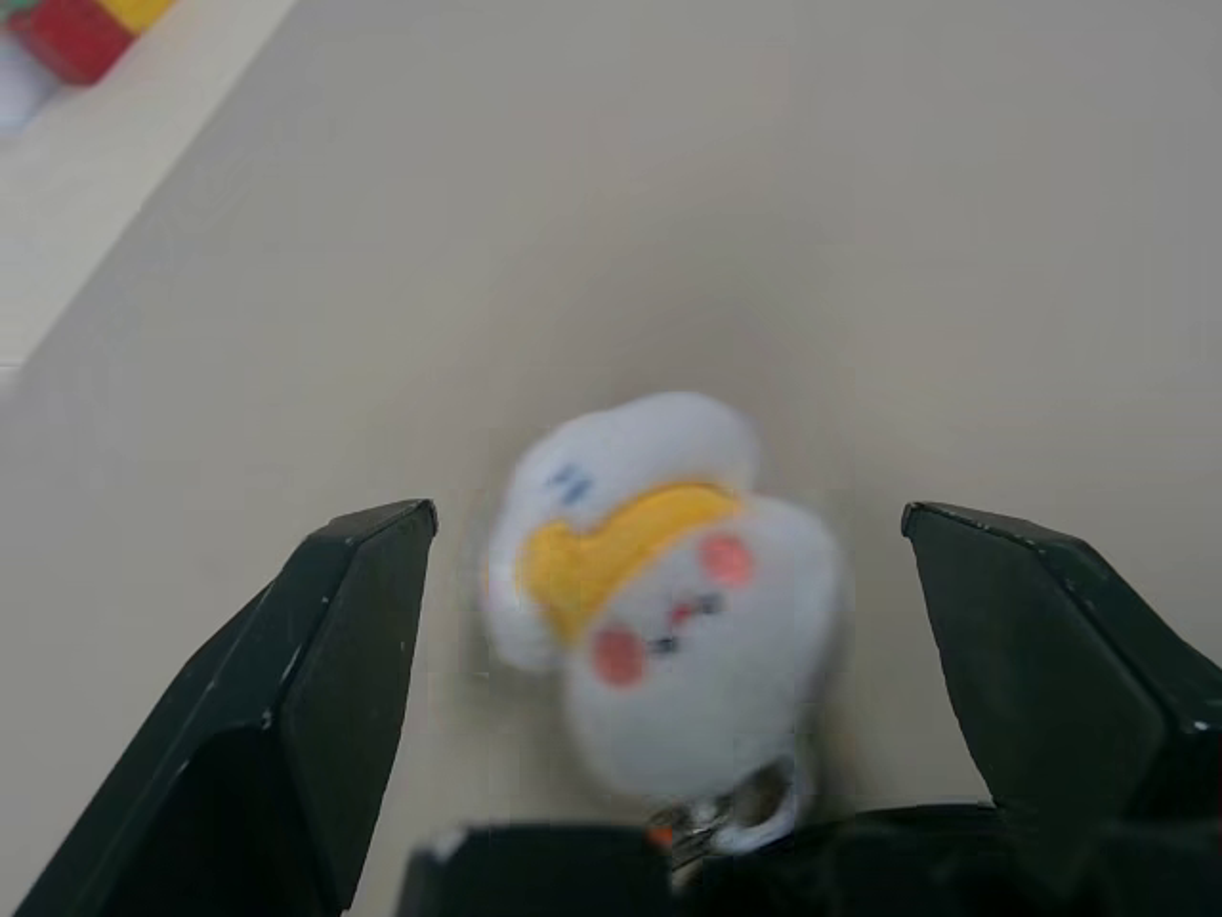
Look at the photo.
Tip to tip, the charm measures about 7.2 centimetres.
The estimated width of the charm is 5.1 centimetres.
